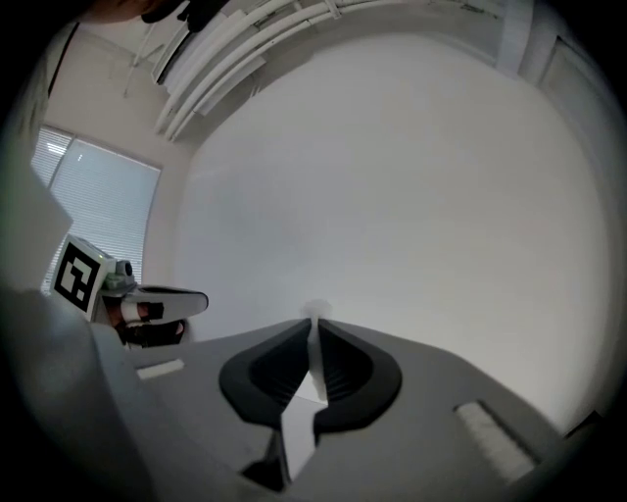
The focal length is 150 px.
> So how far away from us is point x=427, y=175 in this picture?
About 312 mm
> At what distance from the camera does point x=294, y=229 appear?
About 467 mm
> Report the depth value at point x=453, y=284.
About 265 mm
